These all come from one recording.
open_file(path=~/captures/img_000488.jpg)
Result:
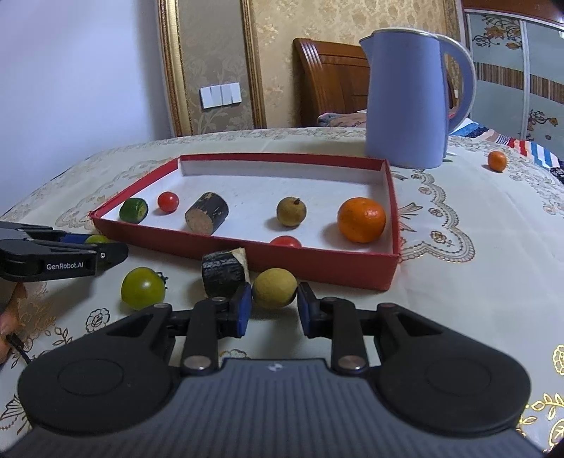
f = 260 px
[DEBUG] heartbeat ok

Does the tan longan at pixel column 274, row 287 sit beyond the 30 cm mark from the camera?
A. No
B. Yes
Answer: A. No
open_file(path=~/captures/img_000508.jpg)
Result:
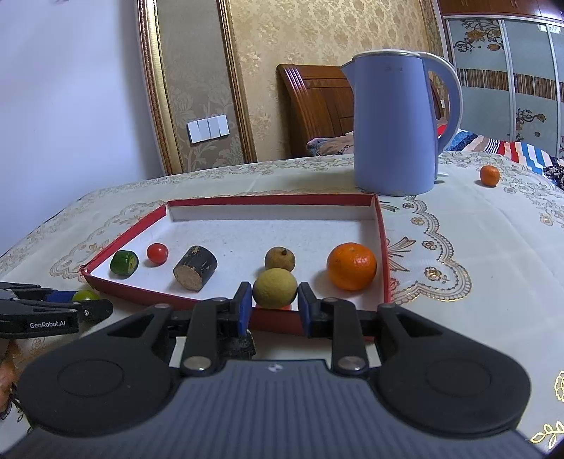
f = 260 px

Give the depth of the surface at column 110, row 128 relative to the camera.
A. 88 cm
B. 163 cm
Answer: A. 88 cm
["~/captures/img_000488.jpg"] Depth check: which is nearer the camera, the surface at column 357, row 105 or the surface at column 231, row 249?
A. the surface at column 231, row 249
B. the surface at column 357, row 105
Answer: A. the surface at column 231, row 249
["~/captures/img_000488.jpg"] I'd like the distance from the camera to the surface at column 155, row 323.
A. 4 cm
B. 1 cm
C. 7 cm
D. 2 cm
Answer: C. 7 cm
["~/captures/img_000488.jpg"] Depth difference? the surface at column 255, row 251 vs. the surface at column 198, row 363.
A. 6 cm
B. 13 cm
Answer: B. 13 cm
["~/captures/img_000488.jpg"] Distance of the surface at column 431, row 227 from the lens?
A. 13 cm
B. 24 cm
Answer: B. 24 cm
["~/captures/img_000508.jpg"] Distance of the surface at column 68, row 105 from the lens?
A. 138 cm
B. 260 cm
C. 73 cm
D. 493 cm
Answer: C. 73 cm
